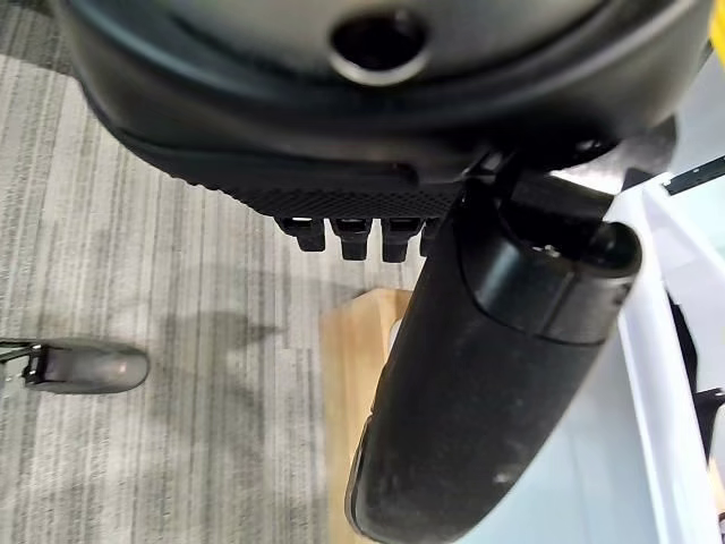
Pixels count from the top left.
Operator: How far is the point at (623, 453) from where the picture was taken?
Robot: 21.5 centimetres
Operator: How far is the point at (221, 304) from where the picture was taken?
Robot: 55.2 centimetres
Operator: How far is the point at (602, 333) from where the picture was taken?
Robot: 6.3 centimetres
